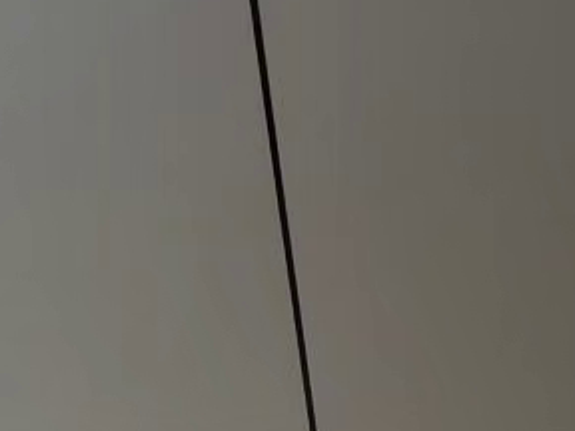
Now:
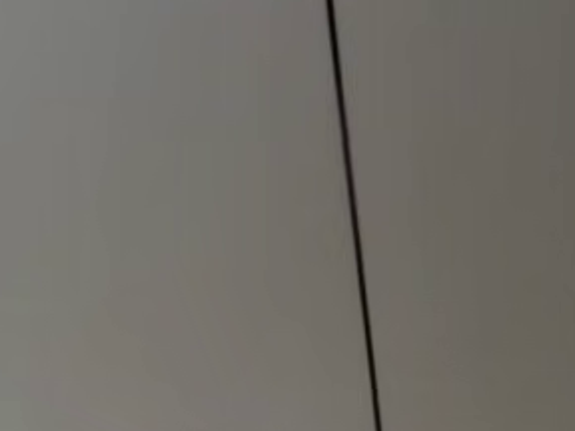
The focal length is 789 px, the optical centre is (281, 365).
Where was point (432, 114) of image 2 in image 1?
[359, 93]
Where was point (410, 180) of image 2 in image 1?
[338, 160]
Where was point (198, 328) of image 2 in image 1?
[125, 313]
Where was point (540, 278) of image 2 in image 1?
[469, 258]
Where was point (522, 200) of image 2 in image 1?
[450, 180]
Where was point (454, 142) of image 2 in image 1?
[381, 121]
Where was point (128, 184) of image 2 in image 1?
[48, 164]
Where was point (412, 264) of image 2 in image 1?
[342, 245]
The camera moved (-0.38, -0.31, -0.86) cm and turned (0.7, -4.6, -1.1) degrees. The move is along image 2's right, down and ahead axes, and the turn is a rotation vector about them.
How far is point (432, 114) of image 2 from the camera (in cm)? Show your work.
Match in image 1: (359, 93)
Lens distortion: small
Corrected for the turn = (359, 93) rotated by (-0.7, 4.6, 1.1) degrees = (428, 103)
Disparity in y = 103 − 114 = -11 px
Pixels from centre = 103 − 365 = -262 px
Depth = (focal length × move down − pixels from centre × move ahead) ÷ disparity = (789 × (-0.31) − (-262) × (-0.86)) ÷ (-11) = (-244.59 − 225.32) ÷ (-11) = -469.91 ÷ (-11) = 42.7 cm
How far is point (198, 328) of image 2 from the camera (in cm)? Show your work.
Match in image 1: (125, 313)
Lens distortion: small
Corrected for the turn = (125, 313) rotated by (-0.7, 4.6, 1.1) degrees = (191, 321)
Disparity in x = 191 − 198 = -7 px, too small to triangulate
Depth ≈ 48.6 cm
